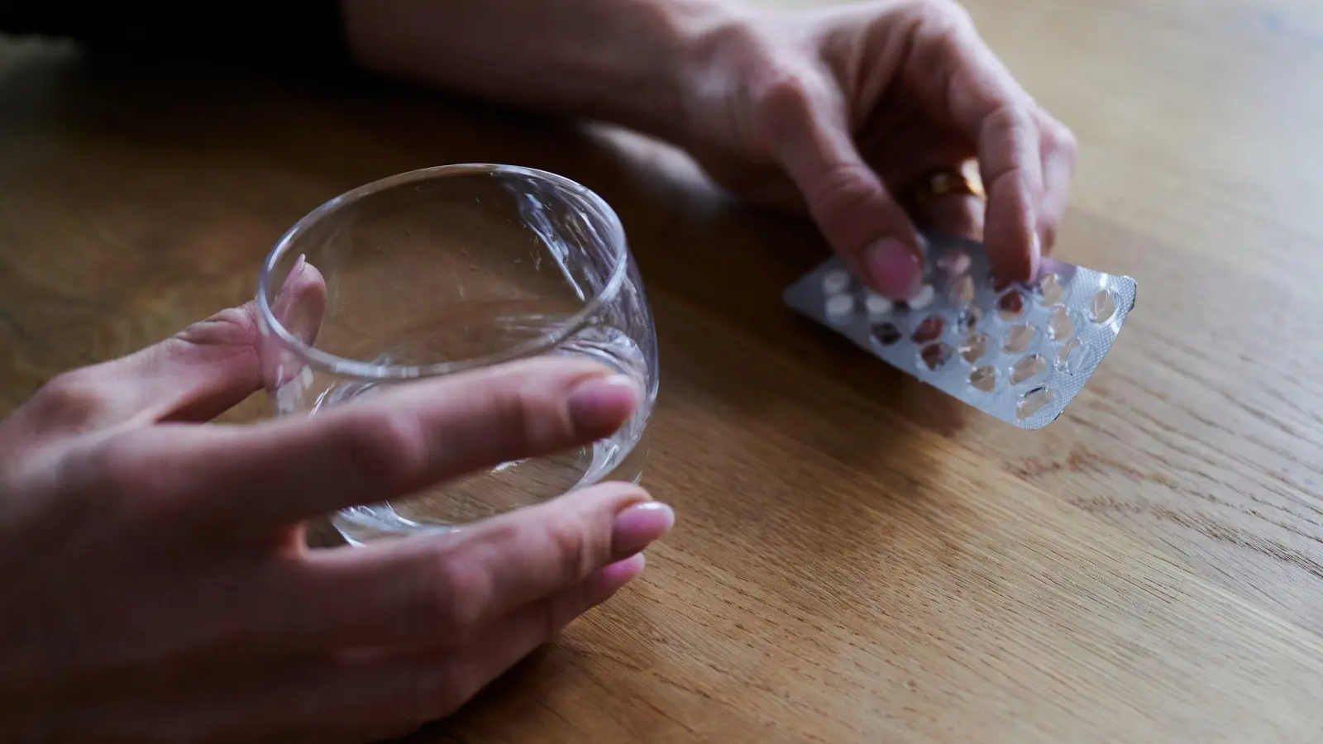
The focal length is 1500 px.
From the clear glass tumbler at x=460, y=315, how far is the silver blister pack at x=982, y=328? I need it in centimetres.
12.9 centimetres
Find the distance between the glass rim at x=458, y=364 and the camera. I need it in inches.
10.8 inches
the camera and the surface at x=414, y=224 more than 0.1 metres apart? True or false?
true
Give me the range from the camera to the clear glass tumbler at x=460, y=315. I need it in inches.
14.5 inches
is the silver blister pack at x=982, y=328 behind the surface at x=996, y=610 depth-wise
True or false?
true
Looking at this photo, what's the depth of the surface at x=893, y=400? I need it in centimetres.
36.5 centimetres
